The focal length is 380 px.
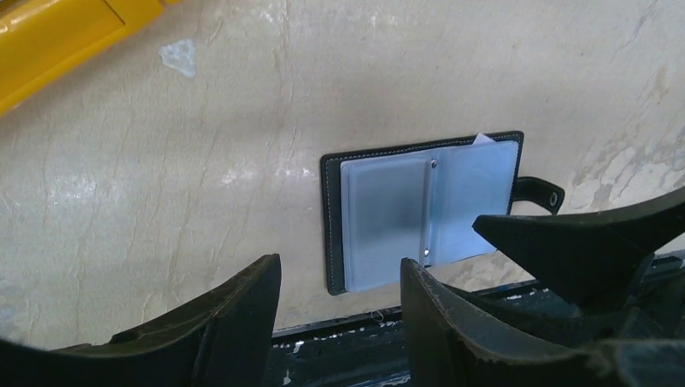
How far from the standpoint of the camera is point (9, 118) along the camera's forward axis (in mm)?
172

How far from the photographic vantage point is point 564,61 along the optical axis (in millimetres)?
271

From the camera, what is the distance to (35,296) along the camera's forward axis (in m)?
0.202

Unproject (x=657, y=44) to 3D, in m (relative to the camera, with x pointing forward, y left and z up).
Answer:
(0.300, -0.262, 0.124)

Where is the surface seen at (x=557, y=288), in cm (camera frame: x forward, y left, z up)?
(21.9, -13.1, -5.8)

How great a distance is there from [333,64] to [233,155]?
7.6 centimetres

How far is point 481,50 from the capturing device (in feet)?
0.798

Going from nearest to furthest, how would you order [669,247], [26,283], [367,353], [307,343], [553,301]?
1. [26,283]
2. [307,343]
3. [367,353]
4. [553,301]
5. [669,247]

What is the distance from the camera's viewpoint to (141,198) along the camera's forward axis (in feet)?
0.667

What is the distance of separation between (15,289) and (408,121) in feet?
0.778

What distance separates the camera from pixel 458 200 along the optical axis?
0.893ft

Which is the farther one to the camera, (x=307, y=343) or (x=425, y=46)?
(x=307, y=343)

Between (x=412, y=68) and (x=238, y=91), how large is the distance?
0.344 ft

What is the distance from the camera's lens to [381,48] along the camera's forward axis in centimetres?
21.9

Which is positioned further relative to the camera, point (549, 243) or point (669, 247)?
point (669, 247)

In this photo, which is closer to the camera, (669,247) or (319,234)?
(319,234)

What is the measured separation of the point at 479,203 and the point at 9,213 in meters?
0.280

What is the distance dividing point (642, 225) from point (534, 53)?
0.145m

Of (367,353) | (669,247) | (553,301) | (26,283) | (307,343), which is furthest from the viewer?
(669,247)

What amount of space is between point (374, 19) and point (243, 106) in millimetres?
88

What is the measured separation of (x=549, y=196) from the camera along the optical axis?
28.6 centimetres

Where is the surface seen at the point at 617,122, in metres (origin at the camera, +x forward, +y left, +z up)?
(0.317, -0.242, 0.063)

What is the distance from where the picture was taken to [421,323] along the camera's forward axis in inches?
3.69
